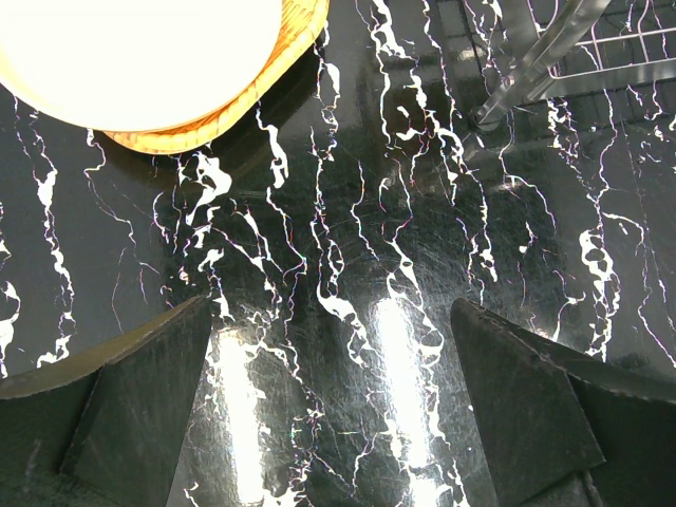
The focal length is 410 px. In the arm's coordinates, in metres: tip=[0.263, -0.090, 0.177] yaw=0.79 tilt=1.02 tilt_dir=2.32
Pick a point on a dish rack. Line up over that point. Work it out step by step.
Dish rack: pixel (574, 41)
Going straight down, the gripper lands at: (319, 315)
Gap right in the image ≈ 0.136 m
Gap up in the image ≈ 0.154 m
Image right, in the arm's axes = (cos(yaw), sin(yaw)) = (cos(0.79), sin(0.79)) = (0.704, 0.710)
Image up, in the arm's axes = (-sin(yaw), cos(yaw)) = (-0.710, 0.704)
Move = gap right × image right + gap up × image up = 0.136 × (0.704, 0.710) + 0.154 × (-0.710, 0.704) = (-0.014, 0.205) m
Target = tip + move = (0.263, -0.090) + (-0.014, 0.205) = (0.249, 0.115) m
Distance to move = √((-0.014)² + 0.205²) = 0.205 m
Lined up before moving (within 0.02 m)? 0.205 ≥ 0.02, so no
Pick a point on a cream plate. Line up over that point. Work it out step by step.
Cream plate: pixel (123, 66)
Going straight down, the gripper lands at: (319, 315)
Gap right in the image ≈ -0.142 m
Gap up in the image ≈ 0.169 m
Image right, in the arm's axes = (cos(yaw), sin(yaw)) = (cos(0.79), sin(0.79)) = (0.704, 0.710)
Image up, in the arm's axes = (-sin(yaw), cos(yaw)) = (-0.710, 0.704)
Move = gap right × image right + gap up × image up = -0.142 × (0.704, 0.710) + 0.169 × (-0.710, 0.704) = (-0.220, 0.018) m
Target = tip + move = (0.263, -0.090) + (-0.220, 0.018) = (0.043, -0.072) m
Distance to move = √((-0.220)² + 0.018²) = 0.221 m
Lined up before moving (within 0.02 m)? 0.221 ≥ 0.02, so no
